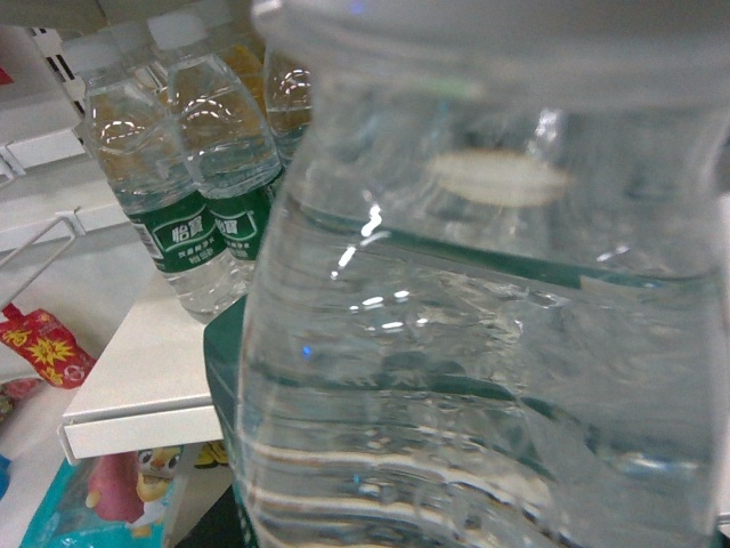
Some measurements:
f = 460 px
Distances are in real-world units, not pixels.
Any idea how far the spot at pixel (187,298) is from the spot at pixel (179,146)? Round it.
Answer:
0.13 m.
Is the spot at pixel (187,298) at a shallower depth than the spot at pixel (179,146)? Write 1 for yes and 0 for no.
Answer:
0
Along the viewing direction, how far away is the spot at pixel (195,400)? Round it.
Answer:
0.33 m.
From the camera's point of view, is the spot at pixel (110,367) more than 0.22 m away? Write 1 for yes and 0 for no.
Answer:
1
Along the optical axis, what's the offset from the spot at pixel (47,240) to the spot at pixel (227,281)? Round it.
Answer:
-0.24 m.
